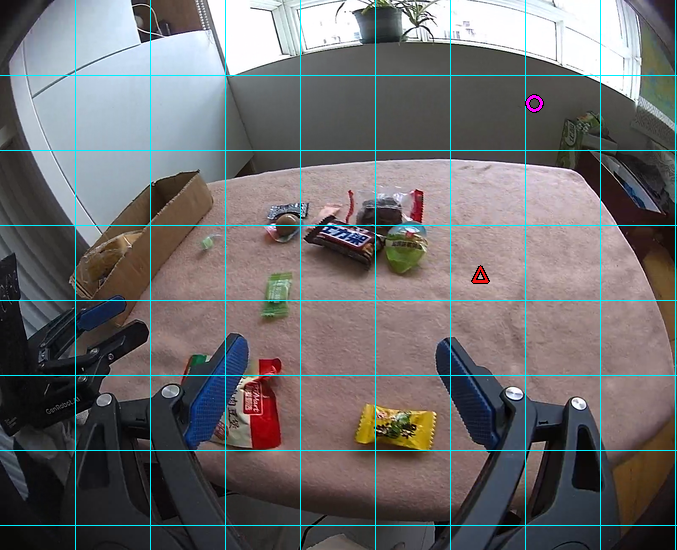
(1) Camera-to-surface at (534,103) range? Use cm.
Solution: 51.9 cm.
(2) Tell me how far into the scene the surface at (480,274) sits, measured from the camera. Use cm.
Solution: 21.2 cm.
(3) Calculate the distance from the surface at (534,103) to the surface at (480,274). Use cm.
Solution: 76.8 cm.
